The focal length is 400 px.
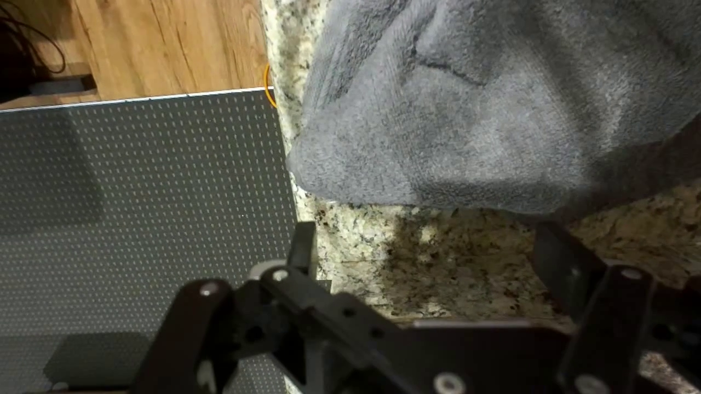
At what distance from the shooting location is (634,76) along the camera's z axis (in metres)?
0.229

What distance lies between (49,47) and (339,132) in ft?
4.147

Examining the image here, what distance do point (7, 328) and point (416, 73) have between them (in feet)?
6.793

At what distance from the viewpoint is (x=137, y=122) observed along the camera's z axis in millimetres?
1200

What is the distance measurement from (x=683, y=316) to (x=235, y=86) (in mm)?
1163

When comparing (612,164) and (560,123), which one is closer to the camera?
(560,123)

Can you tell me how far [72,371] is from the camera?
5.646 feet

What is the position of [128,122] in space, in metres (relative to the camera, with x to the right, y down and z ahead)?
(-0.670, -0.226, 1.199)

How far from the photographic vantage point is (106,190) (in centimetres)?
130.8

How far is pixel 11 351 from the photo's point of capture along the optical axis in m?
1.675

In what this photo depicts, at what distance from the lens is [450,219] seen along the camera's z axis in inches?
13.34

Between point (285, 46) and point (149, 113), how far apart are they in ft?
3.509

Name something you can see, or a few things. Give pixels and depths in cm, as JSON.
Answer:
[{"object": "grey towel", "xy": [465, 120], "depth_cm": 23.6}, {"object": "dark carpet", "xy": [165, 218], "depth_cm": 134.9}]

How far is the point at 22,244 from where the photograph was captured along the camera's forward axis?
4.640 feet

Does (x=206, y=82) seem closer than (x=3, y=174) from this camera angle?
Yes

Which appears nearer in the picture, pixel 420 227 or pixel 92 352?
pixel 420 227

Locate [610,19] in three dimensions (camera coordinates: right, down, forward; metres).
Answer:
(0.144, -0.100, 0.225)

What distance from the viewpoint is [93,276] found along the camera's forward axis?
1.472 m
